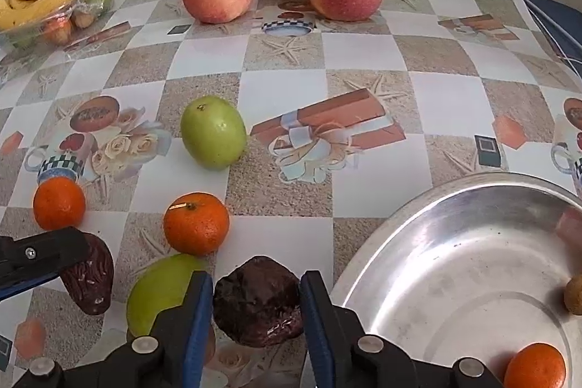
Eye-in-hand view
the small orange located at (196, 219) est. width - 0.036 meters
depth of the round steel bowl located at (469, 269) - 0.165 meters
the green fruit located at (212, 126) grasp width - 0.037 meters
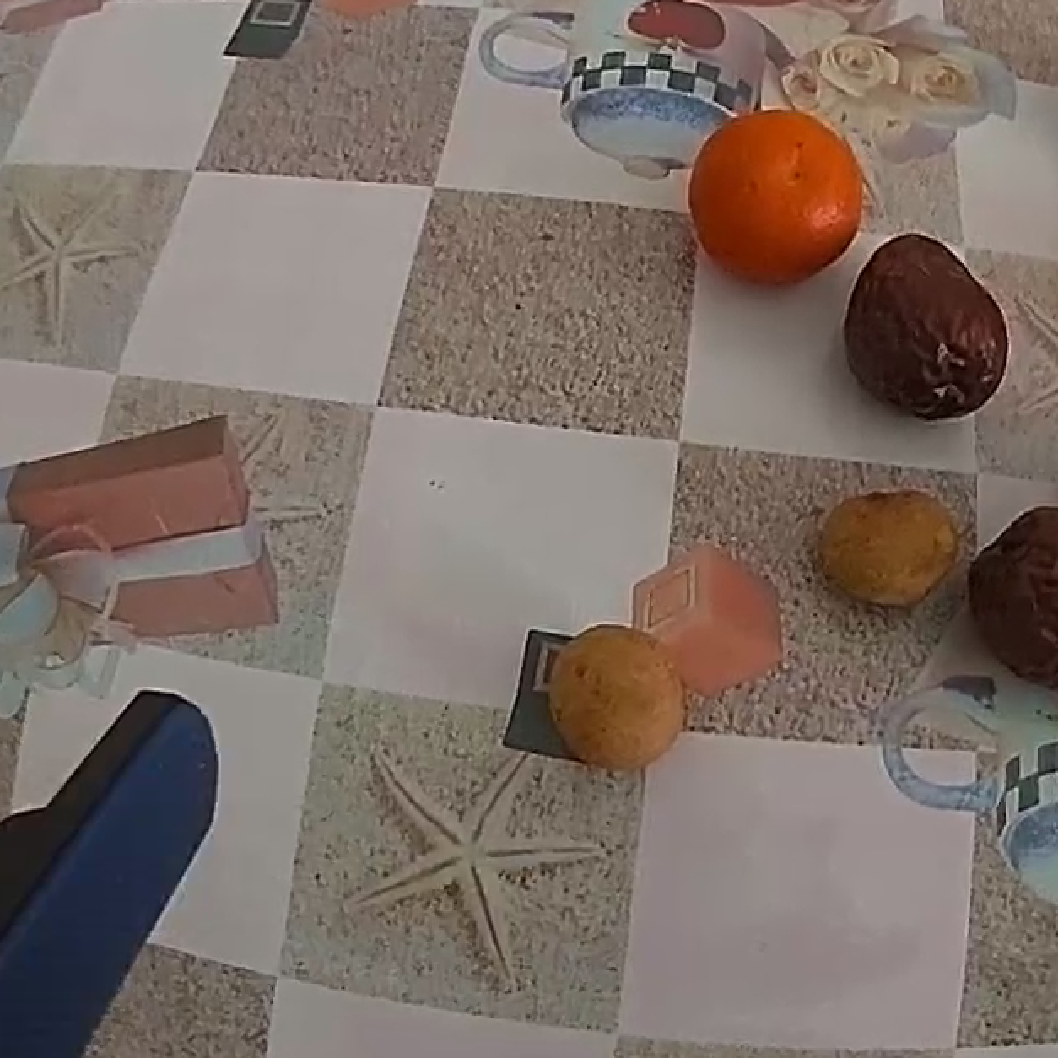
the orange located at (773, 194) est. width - 0.038 meters
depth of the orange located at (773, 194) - 0.218 meters
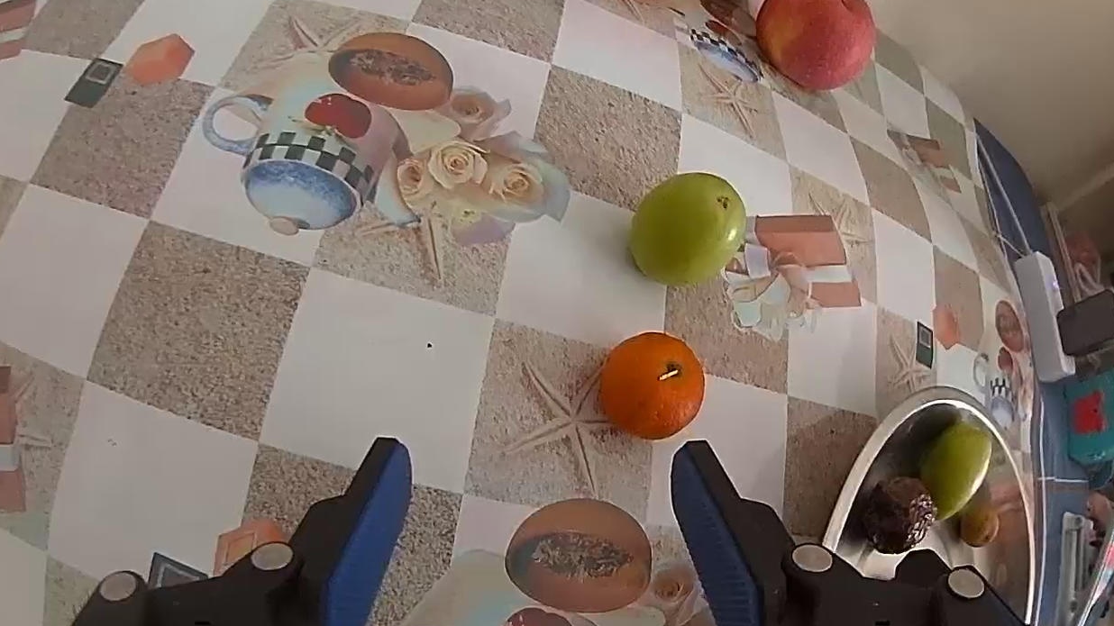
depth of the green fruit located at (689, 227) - 0.182 meters
